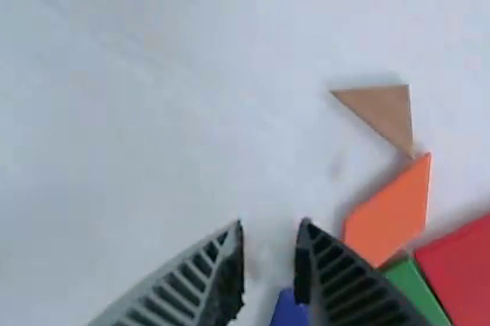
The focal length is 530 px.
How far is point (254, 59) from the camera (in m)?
0.232
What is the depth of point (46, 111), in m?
0.243
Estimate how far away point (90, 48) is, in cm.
23.9
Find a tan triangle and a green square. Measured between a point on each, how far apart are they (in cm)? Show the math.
Tan triangle: at (383, 107), depth ≈ 22.6 cm
Green square: at (405, 274), depth ≈ 22.6 cm
Difference in the image plane ≈ 7.1 cm
Depth difference = 22.6 - 22.6 = 0.0 cm
Total distance = sqrt(difference in the image plane^2 + depth difference^2) = sqrt(7.1^2 + 0.0^2) = 7.1 cm
